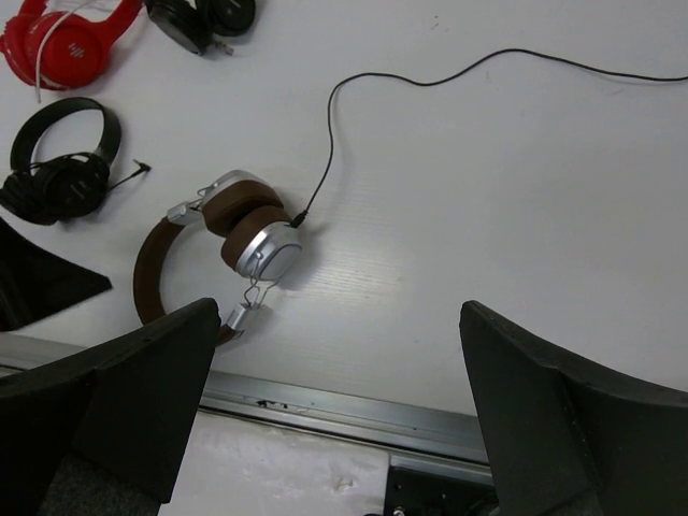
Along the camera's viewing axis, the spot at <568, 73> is 41.6 centimeters out.
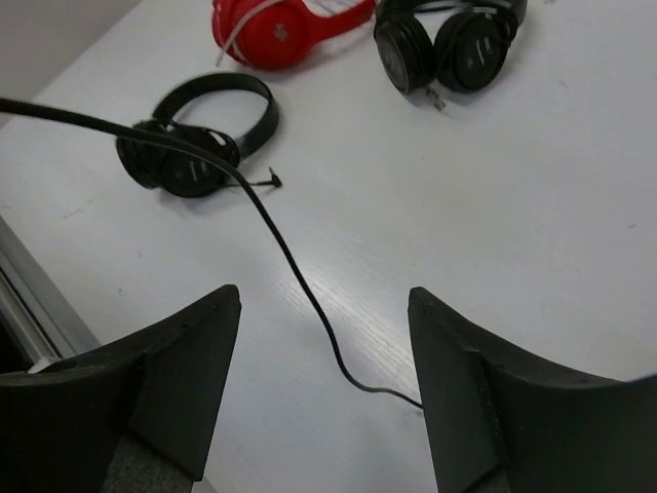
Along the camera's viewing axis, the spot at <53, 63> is 60.0 centimeters out.
